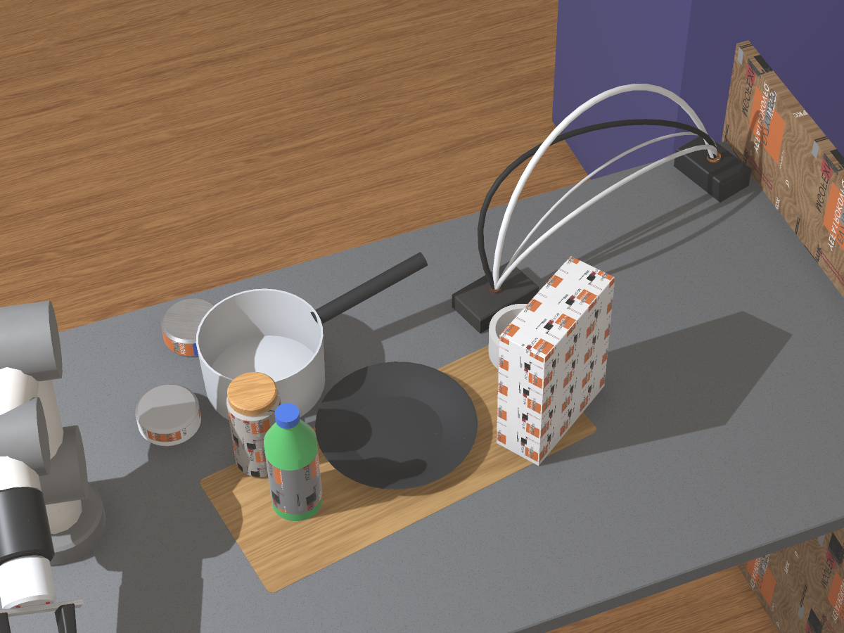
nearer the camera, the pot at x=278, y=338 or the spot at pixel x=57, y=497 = The spot at pixel x=57, y=497.
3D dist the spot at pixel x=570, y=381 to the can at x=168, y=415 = 53 cm.
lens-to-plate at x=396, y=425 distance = 232 cm.
